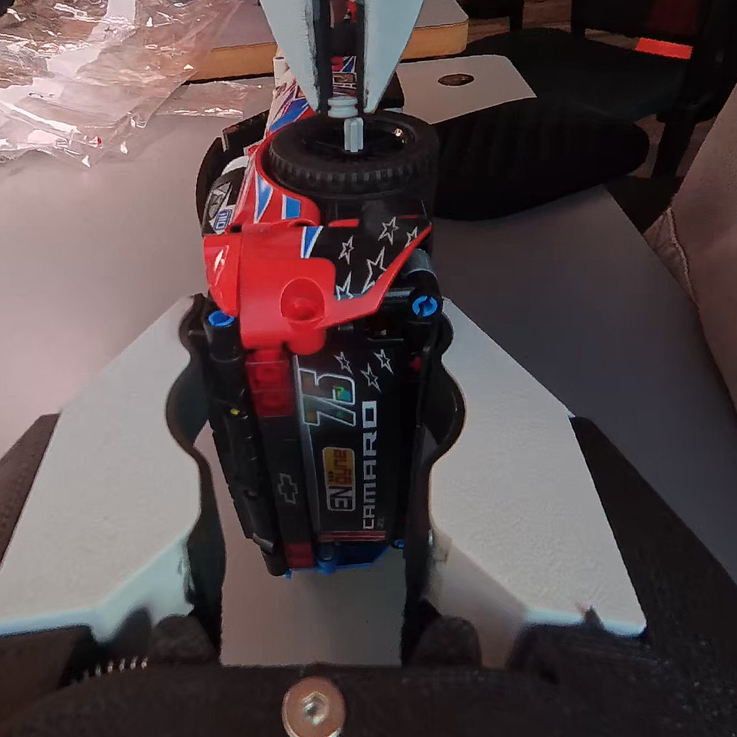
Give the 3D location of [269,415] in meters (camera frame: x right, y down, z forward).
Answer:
(-0.023, 0.010, 0.118)

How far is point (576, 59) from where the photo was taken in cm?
123.2

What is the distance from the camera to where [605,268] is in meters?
0.307

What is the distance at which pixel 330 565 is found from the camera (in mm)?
160

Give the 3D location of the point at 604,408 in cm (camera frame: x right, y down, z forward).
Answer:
(9.8, 1.6, 23.7)

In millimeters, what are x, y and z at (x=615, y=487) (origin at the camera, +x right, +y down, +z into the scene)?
(36, 17, 84)

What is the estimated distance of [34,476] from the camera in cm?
7.5

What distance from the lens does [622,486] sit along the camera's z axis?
8.4 cm

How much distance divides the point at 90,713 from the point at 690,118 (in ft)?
2.850

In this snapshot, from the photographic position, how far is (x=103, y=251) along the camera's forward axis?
1.129 ft

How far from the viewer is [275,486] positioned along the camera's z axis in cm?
13.3

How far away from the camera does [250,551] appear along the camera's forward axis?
0.633 ft

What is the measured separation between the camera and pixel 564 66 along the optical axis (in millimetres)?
1200
